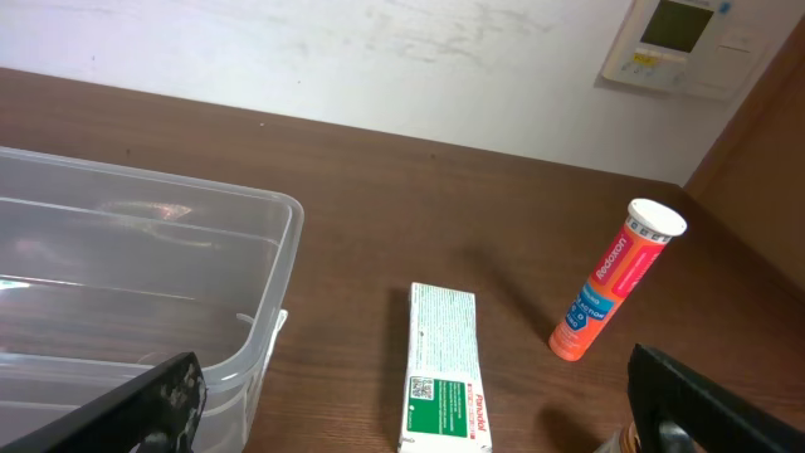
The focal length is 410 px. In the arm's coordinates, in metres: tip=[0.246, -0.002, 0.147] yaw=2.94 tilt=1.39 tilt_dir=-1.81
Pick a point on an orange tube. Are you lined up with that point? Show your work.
Orange tube: at (618, 279)
Going straight down, the gripper lands: below the image
Gap right in the image ≈ 0.166 m
Gap up in the image ≈ 0.146 m
Image right, in the arm's axes = (cos(yaw), sin(yaw)) = (cos(2.94), sin(2.94)) = (-0.980, 0.200)
Image up, in the arm's axes = (-sin(yaw), cos(yaw)) = (-0.200, -0.980)
Move = gap right · image right + gap up · image up = 0.166 · (-0.980, 0.200) + 0.146 · (-0.200, -0.980) = (-0.192, -0.110) m
Target = tip + move = (0.246, -0.002) + (-0.192, -0.110) = (0.054, -0.112) m
Length of the move = √((-0.192)² + (-0.110)²) = 0.221 m
Lined up (within 0.02 m)? 0.221 ≥ 0.02, so no
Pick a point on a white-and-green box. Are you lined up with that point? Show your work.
White-and-green box: at (443, 369)
Going straight down, the gripper lands: below the image
Gap right in the image ≈ 0.055 m
Gap up in the image ≈ 0.100 m
Image right, in the arm's axes = (cos(yaw), sin(yaw)) = (cos(2.94), sin(2.94)) = (-0.980, 0.200)
Image up, in the arm's axes = (-sin(yaw), cos(yaw)) = (-0.200, -0.980)
Move = gap right · image right + gap up · image up = 0.055 · (-0.980, 0.200) + 0.100 · (-0.200, -0.980) = (-0.074, -0.087) m
Target = tip + move = (0.246, -0.002) + (-0.074, -0.087) = (0.172, -0.089) m
Length of the move = √((-0.074)² + (-0.087)²) = 0.114 m
Lined up (within 0.02 m)? 0.114 ≥ 0.02, so no
